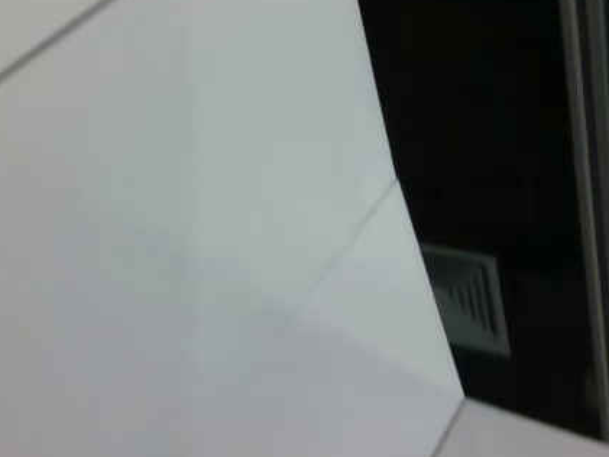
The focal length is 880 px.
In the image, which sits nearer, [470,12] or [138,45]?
[138,45]

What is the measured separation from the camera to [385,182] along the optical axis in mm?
1090

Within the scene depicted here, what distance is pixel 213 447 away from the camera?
33.01 inches

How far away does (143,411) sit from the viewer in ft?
2.46

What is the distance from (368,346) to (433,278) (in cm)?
296.3

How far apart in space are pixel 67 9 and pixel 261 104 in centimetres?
25.9

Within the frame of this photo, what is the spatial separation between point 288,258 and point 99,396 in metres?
0.29

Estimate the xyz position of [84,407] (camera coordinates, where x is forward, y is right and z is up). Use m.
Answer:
(0.686, -0.173, -0.141)

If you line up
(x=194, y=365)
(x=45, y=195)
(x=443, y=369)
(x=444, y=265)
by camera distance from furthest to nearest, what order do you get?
(x=444, y=265) → (x=443, y=369) → (x=194, y=365) → (x=45, y=195)

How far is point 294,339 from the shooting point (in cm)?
95.1

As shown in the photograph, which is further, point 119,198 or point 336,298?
point 336,298

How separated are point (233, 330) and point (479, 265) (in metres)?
3.09

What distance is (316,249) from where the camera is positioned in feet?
3.18

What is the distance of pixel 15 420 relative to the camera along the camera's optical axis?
62.6cm

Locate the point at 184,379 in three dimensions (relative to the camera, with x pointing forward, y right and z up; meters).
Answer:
(0.794, -0.109, -0.137)

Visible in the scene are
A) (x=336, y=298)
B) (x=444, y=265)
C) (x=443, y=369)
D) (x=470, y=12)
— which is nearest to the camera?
(x=336, y=298)

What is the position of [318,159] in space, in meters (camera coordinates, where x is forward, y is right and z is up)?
(0.954, 0.016, 0.075)

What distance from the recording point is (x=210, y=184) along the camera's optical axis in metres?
0.80

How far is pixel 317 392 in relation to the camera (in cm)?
100.2

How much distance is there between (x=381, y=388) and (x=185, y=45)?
0.57 meters

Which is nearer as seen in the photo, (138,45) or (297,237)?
(138,45)

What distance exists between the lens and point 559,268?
3606mm

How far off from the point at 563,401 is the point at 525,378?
18.9cm
